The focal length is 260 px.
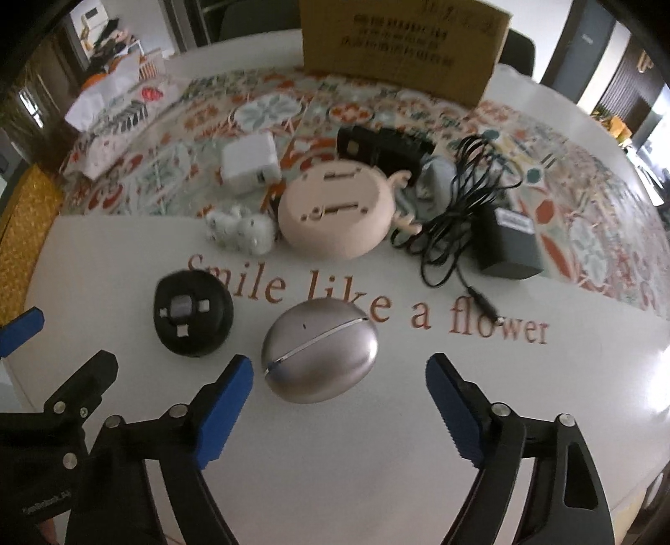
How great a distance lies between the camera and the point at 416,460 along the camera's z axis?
125 mm

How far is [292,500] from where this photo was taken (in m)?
0.117

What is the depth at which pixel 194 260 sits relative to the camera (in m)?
0.168

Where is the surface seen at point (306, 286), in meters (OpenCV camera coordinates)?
(-0.020, -0.001, 0.161)

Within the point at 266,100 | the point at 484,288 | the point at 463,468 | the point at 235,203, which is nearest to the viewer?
the point at 463,468

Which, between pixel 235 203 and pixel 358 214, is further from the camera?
pixel 235 203

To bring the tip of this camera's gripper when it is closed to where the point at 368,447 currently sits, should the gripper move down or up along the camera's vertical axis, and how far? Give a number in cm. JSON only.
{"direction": "down", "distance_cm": 5.6}

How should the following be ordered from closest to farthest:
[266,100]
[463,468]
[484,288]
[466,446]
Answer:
1. [466,446]
2. [463,468]
3. [484,288]
4. [266,100]

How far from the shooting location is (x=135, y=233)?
0.179 metres

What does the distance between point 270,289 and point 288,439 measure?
0.306ft

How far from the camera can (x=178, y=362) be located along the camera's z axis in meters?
0.145

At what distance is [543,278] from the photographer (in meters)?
0.162

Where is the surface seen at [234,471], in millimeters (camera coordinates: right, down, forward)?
(-66, 114, 122)

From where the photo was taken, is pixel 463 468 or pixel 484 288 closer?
pixel 463 468

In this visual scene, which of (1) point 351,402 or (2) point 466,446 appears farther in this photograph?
(1) point 351,402

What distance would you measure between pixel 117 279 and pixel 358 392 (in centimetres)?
21.8

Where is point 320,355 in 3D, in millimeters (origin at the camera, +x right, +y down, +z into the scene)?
(-9, 32, 120)

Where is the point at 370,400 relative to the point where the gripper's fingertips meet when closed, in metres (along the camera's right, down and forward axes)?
(0.017, 0.028, 0.009)

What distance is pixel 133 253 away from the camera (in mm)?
172

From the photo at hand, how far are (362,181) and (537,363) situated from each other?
0.175 metres

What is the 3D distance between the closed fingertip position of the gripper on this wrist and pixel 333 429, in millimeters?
45

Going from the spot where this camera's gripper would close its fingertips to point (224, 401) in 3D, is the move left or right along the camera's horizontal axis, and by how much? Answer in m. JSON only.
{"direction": "left", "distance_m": 0.042}

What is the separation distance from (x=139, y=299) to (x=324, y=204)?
0.160 meters

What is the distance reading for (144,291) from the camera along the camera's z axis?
0.161 m

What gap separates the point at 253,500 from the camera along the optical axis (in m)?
0.116

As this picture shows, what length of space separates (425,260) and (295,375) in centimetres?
10.3

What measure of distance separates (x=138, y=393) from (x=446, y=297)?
0.751 ft
